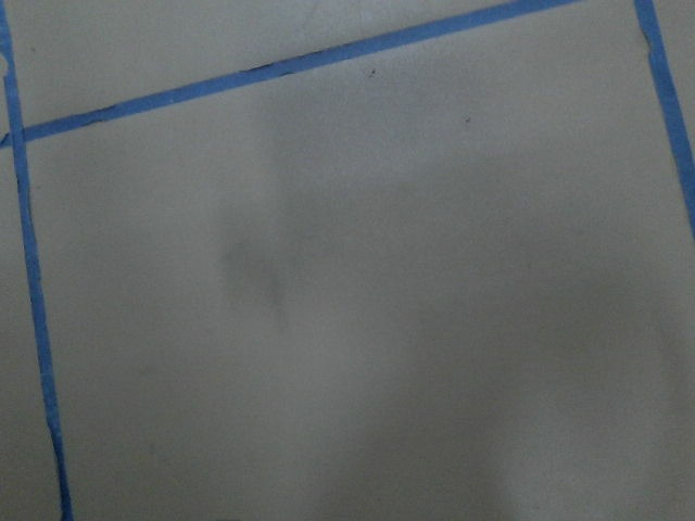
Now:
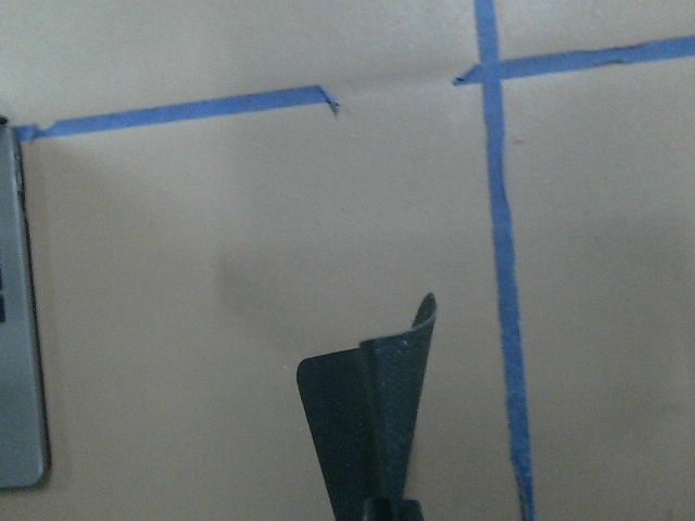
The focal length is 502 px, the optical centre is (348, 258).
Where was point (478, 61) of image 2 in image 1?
[9, 130]
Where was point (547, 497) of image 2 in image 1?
[73, 451]
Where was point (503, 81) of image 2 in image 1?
[26, 143]
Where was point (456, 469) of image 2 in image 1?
[12, 439]
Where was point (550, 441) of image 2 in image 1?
[72, 408]
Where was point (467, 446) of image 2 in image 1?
[18, 420]
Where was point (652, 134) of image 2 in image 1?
[123, 171]
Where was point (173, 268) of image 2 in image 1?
out of view
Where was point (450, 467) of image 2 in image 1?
[7, 438]
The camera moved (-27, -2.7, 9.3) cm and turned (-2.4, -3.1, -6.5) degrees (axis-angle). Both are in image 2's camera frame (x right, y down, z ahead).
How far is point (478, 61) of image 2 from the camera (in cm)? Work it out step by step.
Same point in image 1: (9, 130)
Lens distortion: small
Without the rotation = (9, 130) rotated by (2.4, 3.1, 6.5) degrees = (60, 77)
Parallax in x = 60 - 478 = -418 px
Pixels from centre = 60 - 348 = -288 px
Depth = (focal length × move right - pixels from centre × move ahead) / parallax = (502 × (-27) - (-288) × 9.3) / (-418) = (-13554 - (-2678.4)) / (-418) = -10875.6 / (-418) = 26.0 cm
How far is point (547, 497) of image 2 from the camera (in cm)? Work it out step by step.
Same point in image 1: (73, 451)
Lens distortion: small
Without the rotation = (73, 451) rotated by (2.4, 3.1, 6.5) degrees = (93, 393)
Parallax in x = 93 - 547 = -454 px
Pixels from centre = 93 - 348 = -255 px
Depth = (focal length × move right - pixels from centre × move ahead) / parallax = (502 × (-27) - (-255) × 9.3) / (-454) = (-13554 - (-2371.5)) / (-454) = -11182.5 / (-454) = 24.6 cm
